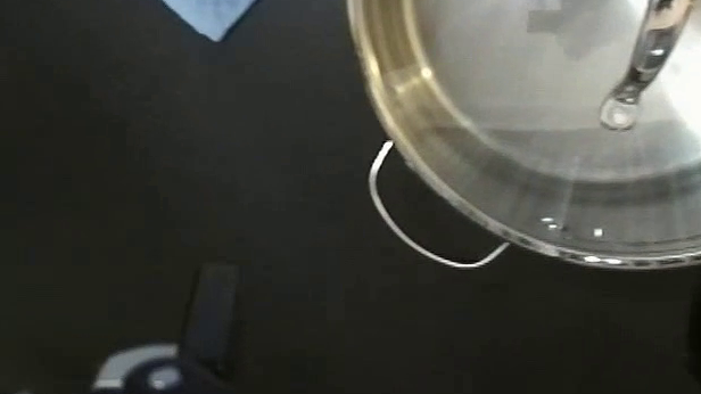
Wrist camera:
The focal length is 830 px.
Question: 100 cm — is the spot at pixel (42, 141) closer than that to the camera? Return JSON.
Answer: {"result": true}

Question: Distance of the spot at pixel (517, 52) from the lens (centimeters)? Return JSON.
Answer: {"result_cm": 47.9}

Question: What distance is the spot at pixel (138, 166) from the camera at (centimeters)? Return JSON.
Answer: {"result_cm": 53.2}

